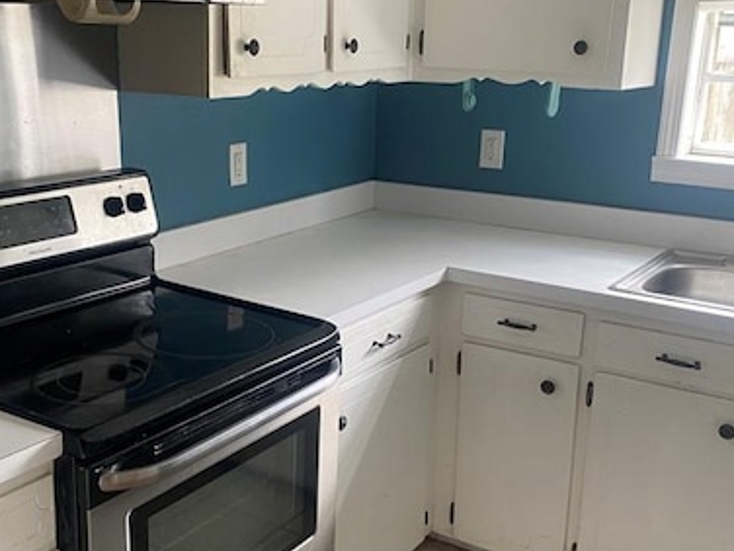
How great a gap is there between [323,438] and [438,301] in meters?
0.69

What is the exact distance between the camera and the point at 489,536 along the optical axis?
8.89ft

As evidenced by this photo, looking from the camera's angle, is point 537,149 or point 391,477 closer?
point 391,477

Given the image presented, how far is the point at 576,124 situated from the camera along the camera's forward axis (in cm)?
295

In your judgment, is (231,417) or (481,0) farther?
(481,0)

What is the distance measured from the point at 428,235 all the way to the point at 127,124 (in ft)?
3.41

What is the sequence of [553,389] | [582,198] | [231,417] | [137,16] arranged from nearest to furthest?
[231,417] → [137,16] → [553,389] → [582,198]

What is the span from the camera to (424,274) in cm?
247

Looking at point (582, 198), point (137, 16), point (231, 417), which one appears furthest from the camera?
point (582, 198)

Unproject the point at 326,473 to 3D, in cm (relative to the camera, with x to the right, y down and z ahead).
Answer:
(-9, 44, 209)

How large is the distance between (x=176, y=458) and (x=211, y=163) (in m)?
1.19

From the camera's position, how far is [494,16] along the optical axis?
8.72 feet

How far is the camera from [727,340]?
226 cm

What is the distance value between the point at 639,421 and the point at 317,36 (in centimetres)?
124

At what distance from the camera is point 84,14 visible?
1.84 metres

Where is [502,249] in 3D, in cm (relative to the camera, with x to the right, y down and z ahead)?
(39, -7, 279)

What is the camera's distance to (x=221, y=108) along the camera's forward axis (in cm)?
258

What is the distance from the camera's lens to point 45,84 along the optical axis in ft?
6.58

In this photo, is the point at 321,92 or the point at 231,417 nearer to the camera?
the point at 231,417

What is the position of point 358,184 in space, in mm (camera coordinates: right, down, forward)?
(-33, -306, 3226)

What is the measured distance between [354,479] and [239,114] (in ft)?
3.47

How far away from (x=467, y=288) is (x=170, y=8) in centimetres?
106

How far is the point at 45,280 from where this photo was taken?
1.95 meters
